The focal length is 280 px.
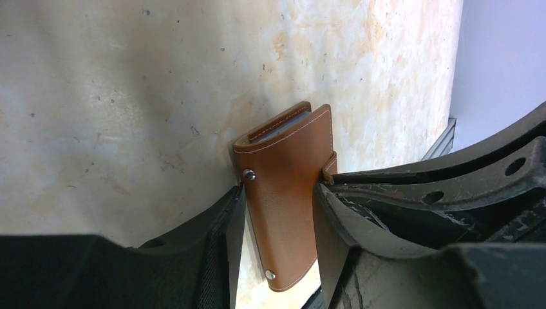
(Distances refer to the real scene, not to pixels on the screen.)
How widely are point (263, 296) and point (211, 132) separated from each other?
12.4 cm

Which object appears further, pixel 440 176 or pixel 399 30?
pixel 399 30

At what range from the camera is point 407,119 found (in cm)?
36.6

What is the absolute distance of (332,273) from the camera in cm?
8.5

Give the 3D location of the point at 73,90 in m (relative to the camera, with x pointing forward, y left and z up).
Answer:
(0.089, 0.066, 0.021)

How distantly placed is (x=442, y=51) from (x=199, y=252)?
50.7cm

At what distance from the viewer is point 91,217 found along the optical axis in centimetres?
10.0

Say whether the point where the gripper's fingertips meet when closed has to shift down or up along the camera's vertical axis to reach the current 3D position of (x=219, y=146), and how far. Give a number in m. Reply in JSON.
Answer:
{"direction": "up", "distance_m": 0.023}

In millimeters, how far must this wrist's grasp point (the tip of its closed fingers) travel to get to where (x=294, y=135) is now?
32

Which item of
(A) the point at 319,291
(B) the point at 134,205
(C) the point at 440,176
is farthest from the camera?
(A) the point at 319,291

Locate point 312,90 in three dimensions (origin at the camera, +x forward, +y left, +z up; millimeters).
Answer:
(190, -24, 44)

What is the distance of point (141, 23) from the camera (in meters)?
0.10

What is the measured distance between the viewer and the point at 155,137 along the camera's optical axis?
0.11 m

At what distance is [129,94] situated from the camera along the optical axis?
4.03 inches

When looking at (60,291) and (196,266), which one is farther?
(196,266)

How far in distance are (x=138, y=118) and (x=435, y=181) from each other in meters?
0.13

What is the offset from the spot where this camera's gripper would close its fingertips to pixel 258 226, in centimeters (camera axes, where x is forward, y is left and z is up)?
(0.9, 1.1, -2.1)

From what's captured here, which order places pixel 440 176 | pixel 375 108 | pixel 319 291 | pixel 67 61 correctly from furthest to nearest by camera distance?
pixel 375 108 > pixel 319 291 > pixel 440 176 > pixel 67 61

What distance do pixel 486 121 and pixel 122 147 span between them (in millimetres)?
706

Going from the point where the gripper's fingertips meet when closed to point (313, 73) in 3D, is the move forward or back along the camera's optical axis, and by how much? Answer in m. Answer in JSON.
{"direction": "forward", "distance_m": 0.039}

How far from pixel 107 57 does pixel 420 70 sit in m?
0.38

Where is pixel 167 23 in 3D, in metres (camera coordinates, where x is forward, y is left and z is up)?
(0.108, 0.043, 0.051)

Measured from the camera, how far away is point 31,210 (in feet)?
0.28

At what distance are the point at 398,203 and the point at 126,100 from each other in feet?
0.41

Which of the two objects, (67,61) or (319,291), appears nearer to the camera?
(67,61)

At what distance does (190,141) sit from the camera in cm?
12.5

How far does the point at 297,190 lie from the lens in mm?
167
